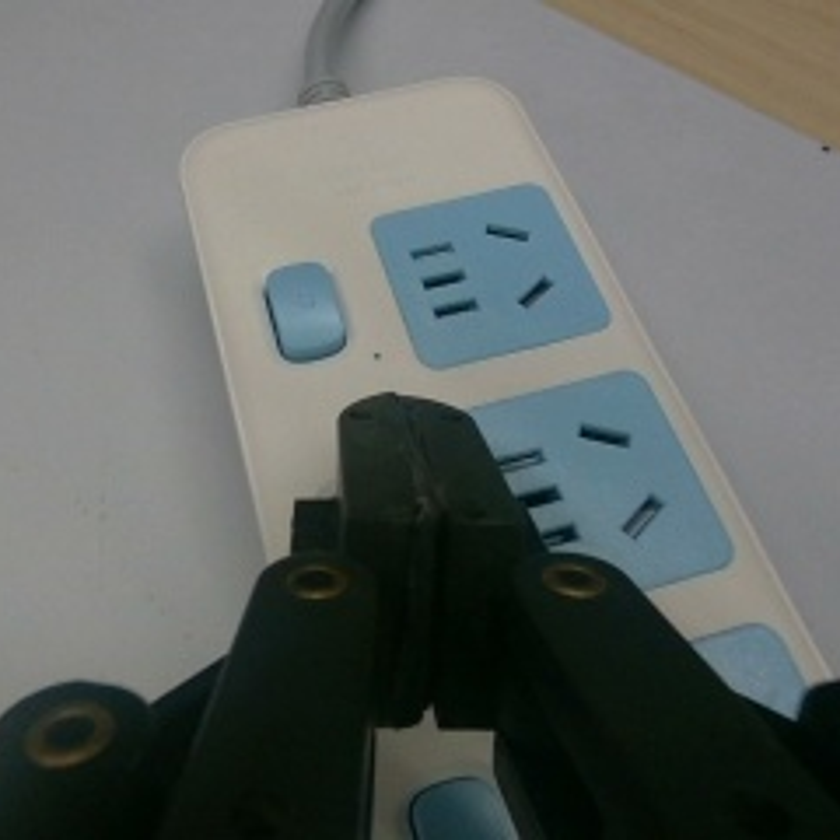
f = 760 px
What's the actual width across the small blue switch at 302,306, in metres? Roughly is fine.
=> 0.01 metres.
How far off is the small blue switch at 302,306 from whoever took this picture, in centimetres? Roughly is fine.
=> 13 centimetres.
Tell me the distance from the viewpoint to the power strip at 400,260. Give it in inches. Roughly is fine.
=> 5 inches.
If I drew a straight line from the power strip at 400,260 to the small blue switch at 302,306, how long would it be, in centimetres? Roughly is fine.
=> 2 centimetres.
